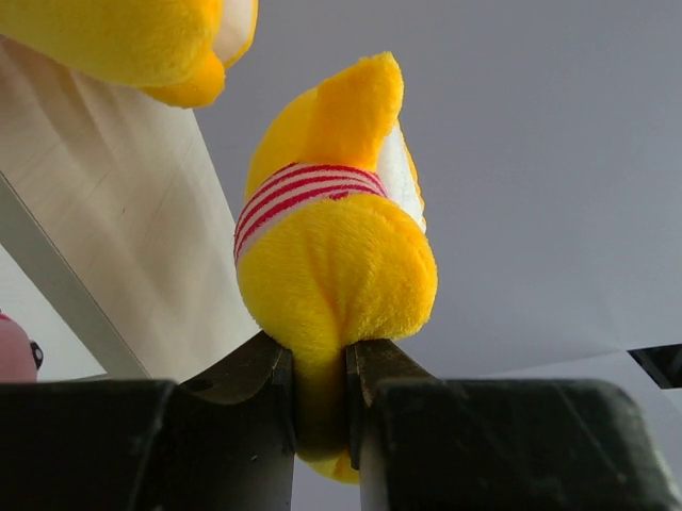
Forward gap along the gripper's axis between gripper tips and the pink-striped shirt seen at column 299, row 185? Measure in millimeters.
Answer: 10 millimeters
